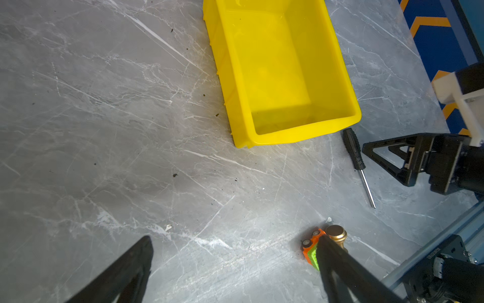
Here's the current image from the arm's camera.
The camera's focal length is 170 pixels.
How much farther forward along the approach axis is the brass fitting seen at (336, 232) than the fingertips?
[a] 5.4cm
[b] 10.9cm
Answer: [b]
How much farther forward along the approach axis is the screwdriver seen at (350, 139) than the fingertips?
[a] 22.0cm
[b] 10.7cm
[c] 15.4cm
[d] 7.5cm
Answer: [a]
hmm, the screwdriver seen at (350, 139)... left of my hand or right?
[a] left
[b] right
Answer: [b]
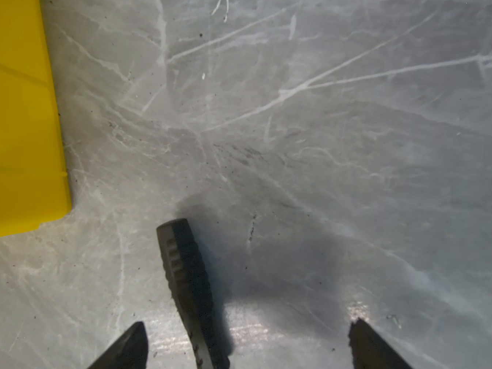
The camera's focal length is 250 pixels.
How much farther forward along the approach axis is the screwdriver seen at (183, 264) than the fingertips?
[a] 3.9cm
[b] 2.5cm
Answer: [b]
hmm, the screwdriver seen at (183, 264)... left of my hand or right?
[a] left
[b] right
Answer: [a]
